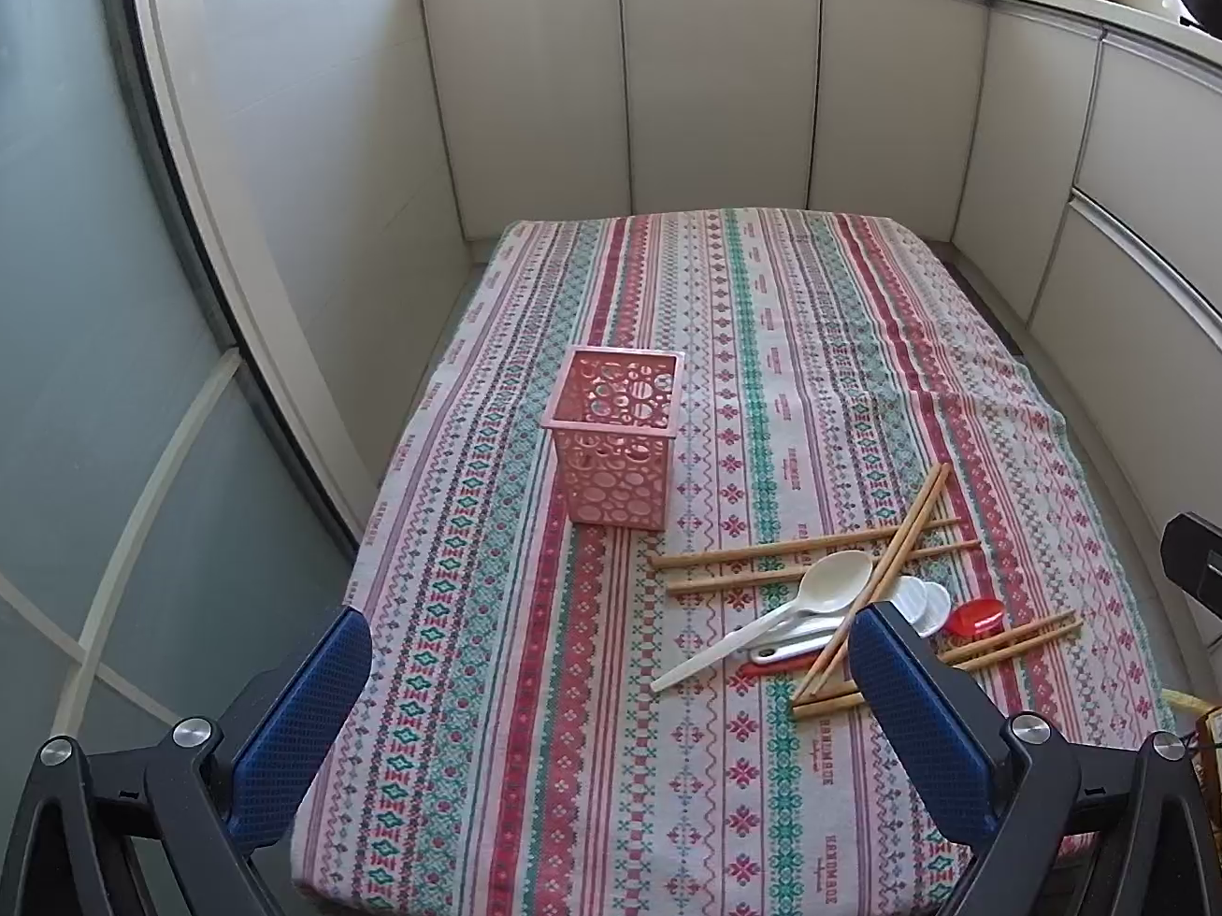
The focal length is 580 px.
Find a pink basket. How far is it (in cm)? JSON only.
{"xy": [616, 446], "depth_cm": 33.9}
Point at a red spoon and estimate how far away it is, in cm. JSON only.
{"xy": [974, 616], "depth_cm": 31.9}
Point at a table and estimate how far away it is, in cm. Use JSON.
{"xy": [516, 815], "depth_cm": 26.3}
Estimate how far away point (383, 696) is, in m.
0.312
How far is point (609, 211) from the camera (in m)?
1.234
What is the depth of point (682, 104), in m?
1.041
